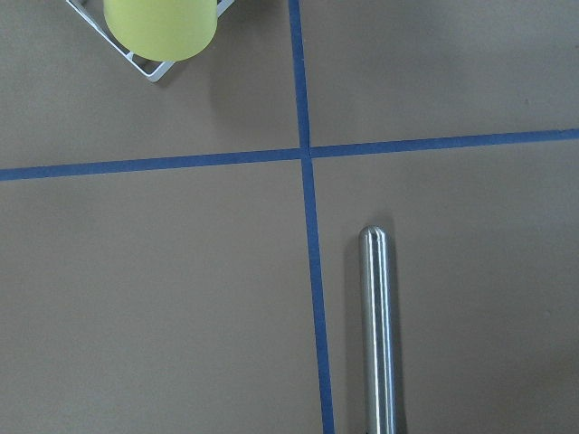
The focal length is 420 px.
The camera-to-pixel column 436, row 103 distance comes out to 38.1 centimetres.
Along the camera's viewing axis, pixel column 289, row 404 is 36.8 centimetres out.
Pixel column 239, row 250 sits 37.1 centimetres from the camera.
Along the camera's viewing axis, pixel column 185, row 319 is 36.7 centimetres out.
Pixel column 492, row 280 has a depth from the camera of 37.8 centimetres.
